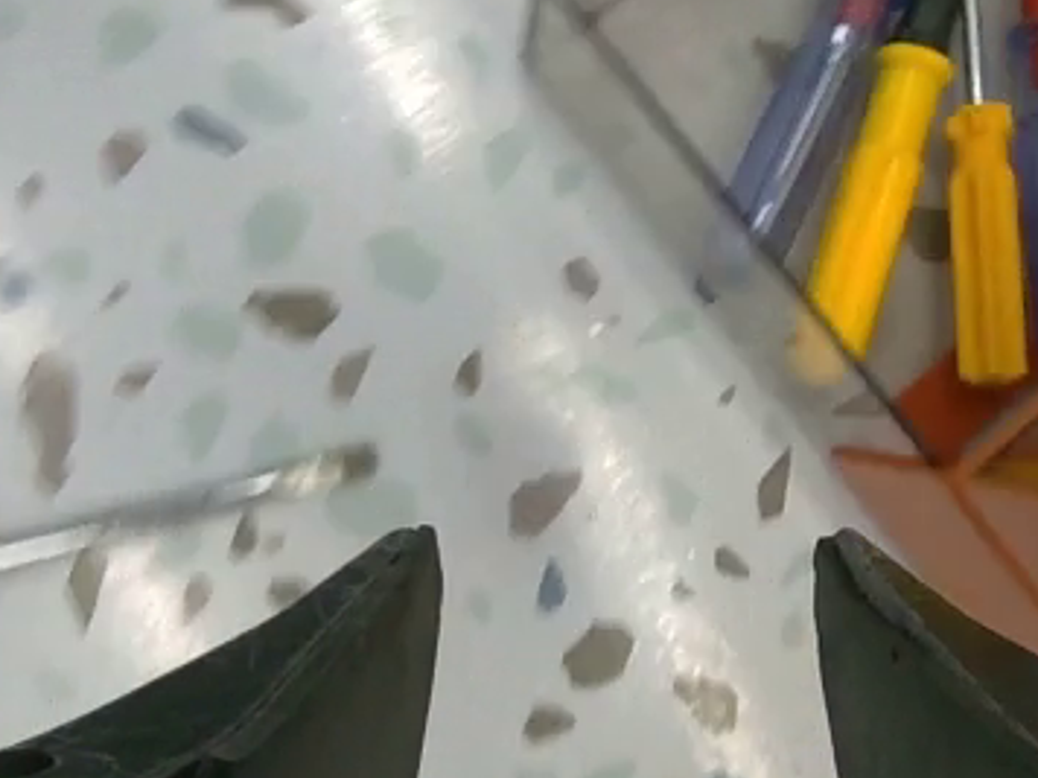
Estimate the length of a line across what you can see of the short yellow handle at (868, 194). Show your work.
True span ≈ 1.8 cm
Edge pixels: (840, 186), (912, 208)
Span in pixels = √((912 - 840)² + (208 - 186)²) = 75 px
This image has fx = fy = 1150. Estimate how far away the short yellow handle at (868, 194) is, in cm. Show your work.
Depth = focal length × true span / span in pixels = 1150 × 1.8 / 75 = 27.6 cm
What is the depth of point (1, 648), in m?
0.261
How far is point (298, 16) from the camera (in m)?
0.269
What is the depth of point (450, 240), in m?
0.276
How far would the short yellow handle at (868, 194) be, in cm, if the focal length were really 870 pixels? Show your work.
Depth = focal length × true span / span in pixels = 870 × 1.8 / 75 = 20.9 cm
